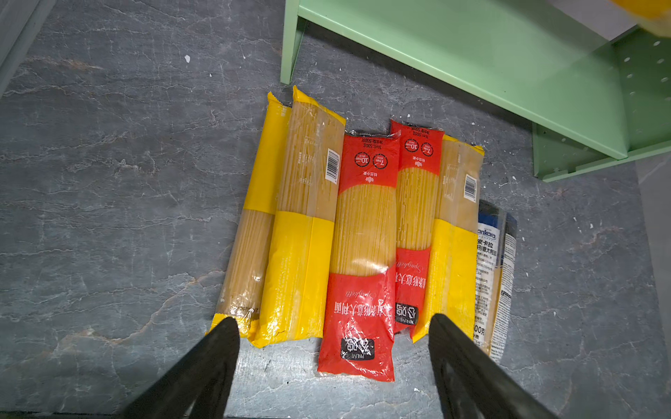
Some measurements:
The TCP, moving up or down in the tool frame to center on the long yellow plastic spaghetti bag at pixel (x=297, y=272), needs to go 8.8 centimetres down.
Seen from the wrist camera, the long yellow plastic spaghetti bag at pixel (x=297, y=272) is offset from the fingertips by 4.0 centimetres left.
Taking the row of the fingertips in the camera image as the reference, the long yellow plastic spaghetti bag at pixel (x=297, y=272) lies above it.
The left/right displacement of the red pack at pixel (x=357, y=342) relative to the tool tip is 2.6 centimetres right.
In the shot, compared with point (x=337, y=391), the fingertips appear higher.
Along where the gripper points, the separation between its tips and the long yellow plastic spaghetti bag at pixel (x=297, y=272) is 12.8 centimetres.
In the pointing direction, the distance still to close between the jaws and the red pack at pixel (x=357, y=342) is 10.5 centimetres.
